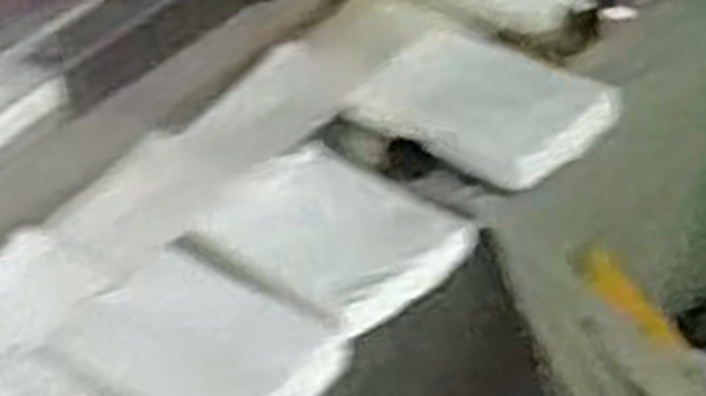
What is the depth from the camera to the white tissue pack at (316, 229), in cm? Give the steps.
Edges: (243, 178), (430, 293)
Actual size across the view ≈ 9.5 cm
Size in the image = √((430 - 243)² + (293 - 178)²) = 220 px
Focal length ≈ 1410 px
Distance from the camera = focal length · actual size / size in the image = 1410 · 9.5 / 220 = 60.9 cm
